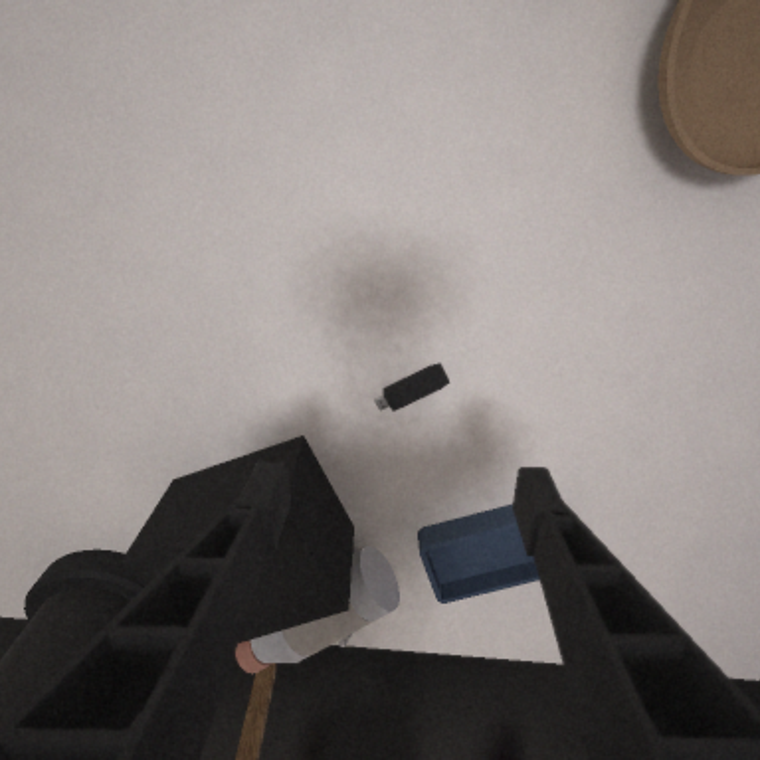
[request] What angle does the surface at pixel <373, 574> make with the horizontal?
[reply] 89°
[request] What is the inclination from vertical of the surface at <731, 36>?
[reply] 90°
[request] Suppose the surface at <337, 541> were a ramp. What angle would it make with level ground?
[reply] 90°
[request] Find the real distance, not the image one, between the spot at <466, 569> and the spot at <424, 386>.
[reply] 6.1 inches
